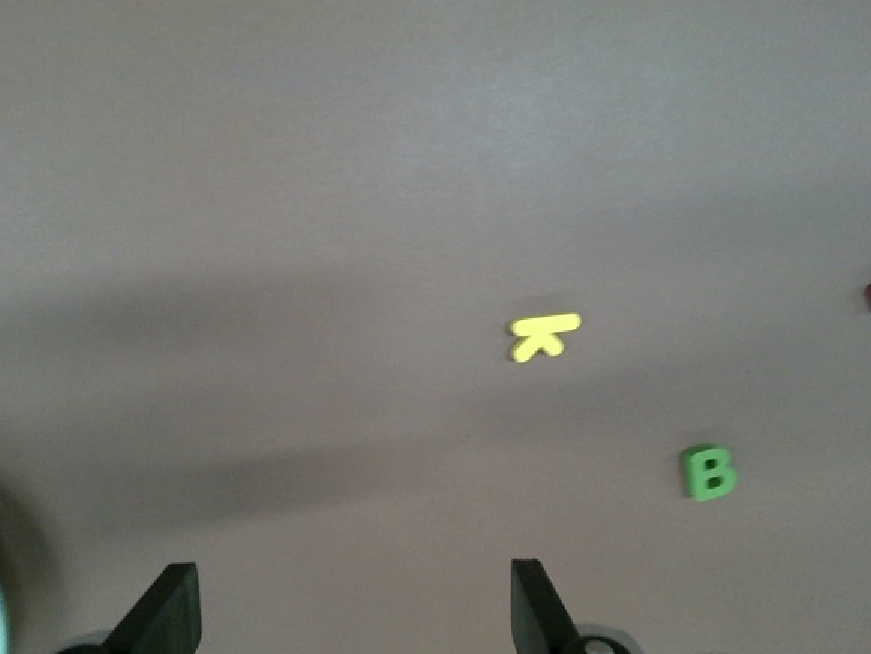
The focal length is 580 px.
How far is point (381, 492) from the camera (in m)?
0.311
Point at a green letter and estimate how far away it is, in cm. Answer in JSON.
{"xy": [709, 476], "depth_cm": 31.9}
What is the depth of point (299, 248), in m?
0.277
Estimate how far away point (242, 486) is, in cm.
30.3
